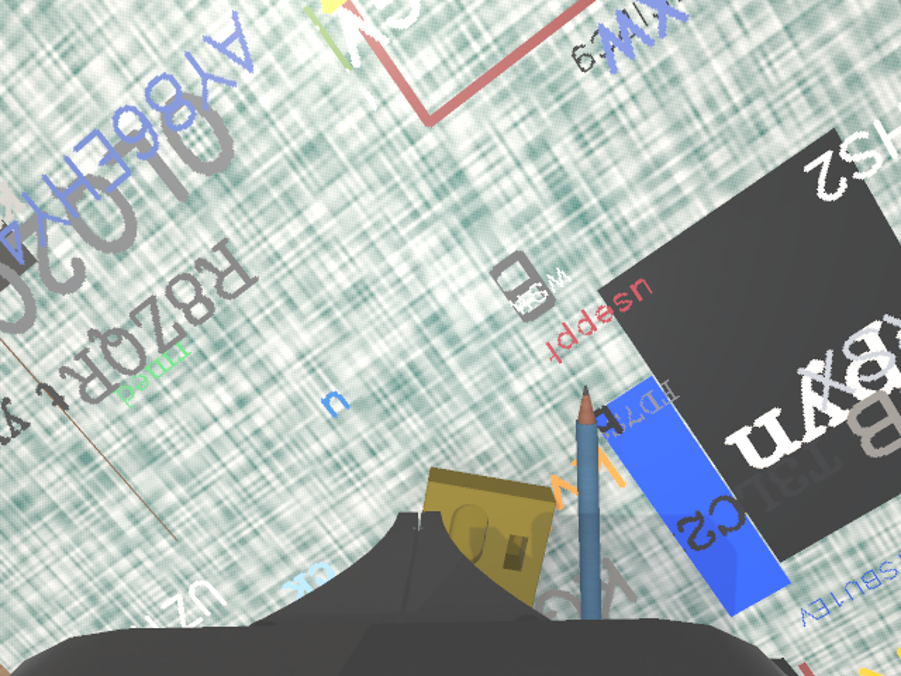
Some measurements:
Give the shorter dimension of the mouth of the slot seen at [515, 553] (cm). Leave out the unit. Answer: 0.7
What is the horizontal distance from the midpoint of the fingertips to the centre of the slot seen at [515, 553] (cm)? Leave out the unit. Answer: 5.5
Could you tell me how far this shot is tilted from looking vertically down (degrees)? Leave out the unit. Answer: 11
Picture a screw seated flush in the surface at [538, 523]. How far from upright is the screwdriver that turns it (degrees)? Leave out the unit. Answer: 0
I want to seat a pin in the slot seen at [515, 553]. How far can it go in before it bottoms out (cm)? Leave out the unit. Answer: 1.0
